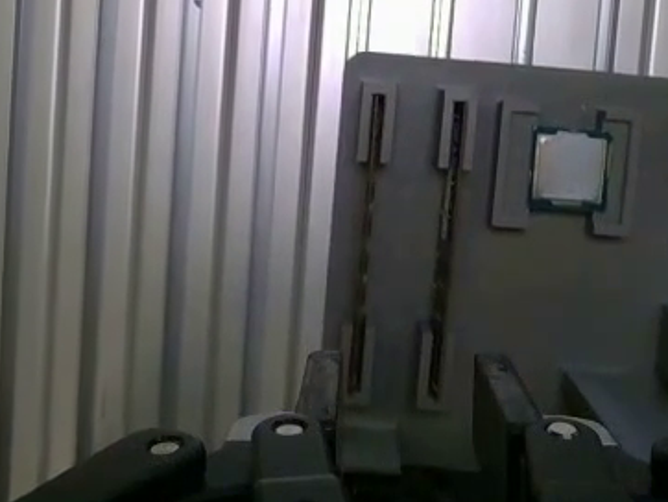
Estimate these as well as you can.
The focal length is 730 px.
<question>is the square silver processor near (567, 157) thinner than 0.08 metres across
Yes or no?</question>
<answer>yes</answer>
